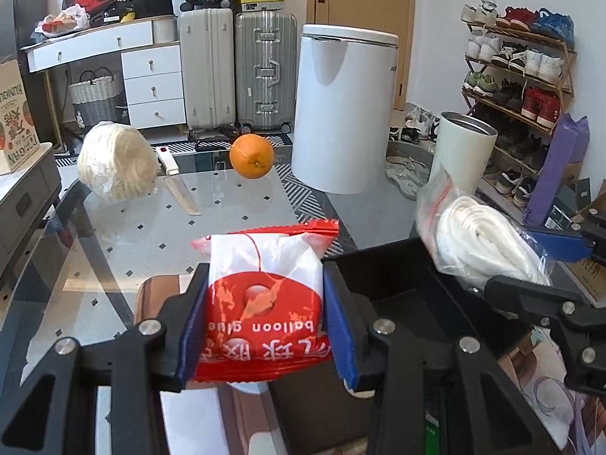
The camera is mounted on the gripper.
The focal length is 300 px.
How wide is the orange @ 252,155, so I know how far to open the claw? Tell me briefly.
Approximately 6 centimetres.
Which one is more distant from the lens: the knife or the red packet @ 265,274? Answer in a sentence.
My answer is the knife.
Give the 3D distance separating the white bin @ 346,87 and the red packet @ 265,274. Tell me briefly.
Roughly 29 centimetres in a straight line.
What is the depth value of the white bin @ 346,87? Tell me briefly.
Depth: 34 centimetres.
